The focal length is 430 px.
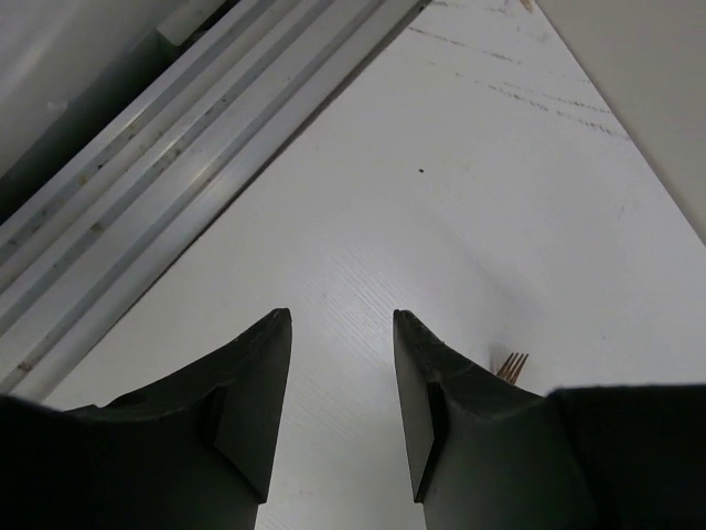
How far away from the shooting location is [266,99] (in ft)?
1.154

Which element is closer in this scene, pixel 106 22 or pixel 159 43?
pixel 106 22

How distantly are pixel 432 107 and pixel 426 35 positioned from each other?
6.3 cm

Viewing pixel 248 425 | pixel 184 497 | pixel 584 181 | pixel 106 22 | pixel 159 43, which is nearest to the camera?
pixel 184 497

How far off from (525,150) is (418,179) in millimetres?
122

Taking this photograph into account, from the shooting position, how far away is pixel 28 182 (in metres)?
0.328

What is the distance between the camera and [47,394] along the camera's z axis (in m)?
0.300

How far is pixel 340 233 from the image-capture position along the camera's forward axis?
36.1 centimetres

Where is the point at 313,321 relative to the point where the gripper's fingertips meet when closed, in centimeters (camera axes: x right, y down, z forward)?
(-2.9, 2.5, 20.7)

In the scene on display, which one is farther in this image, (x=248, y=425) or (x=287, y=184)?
(x=287, y=184)

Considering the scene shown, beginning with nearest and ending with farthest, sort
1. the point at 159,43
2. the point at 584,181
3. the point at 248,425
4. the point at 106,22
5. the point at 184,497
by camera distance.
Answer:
the point at 184,497 < the point at 248,425 < the point at 106,22 < the point at 159,43 < the point at 584,181

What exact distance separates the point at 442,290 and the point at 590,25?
0.288 meters

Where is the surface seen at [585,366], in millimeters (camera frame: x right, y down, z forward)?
(244, 101, 457)

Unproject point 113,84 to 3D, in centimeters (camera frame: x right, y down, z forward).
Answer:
(-19.9, -15.2, 34.9)

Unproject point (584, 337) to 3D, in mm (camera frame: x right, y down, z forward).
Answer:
(242, 70, 455)

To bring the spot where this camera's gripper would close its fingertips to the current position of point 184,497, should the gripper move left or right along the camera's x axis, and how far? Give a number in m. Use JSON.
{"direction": "left", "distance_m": 0.021}

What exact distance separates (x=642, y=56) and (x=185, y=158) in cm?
41.7

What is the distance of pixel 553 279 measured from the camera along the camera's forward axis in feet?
1.439

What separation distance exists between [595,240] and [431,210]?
0.198 metres

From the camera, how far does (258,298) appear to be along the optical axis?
341 millimetres

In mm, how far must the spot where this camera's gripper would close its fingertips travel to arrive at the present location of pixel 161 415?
93

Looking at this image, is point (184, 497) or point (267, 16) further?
point (267, 16)

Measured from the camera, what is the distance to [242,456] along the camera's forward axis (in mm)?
90

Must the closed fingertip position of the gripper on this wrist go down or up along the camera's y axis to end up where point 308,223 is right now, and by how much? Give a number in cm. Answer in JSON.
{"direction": "up", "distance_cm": 5.5}

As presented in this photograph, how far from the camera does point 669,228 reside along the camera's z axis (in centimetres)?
49.2

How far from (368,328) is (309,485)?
140 mm

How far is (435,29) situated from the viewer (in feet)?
1.260
